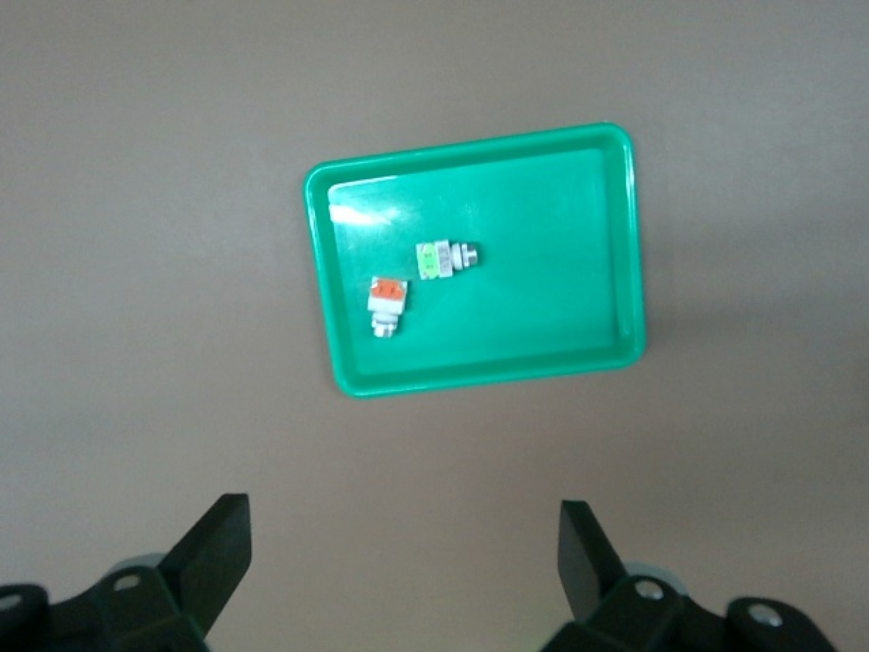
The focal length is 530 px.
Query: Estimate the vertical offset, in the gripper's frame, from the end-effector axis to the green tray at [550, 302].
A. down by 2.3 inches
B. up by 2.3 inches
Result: B. up by 2.3 inches
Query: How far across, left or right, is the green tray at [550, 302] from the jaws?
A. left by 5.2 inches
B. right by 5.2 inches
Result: B. right by 5.2 inches
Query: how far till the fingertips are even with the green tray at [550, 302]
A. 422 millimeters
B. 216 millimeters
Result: A. 422 millimeters
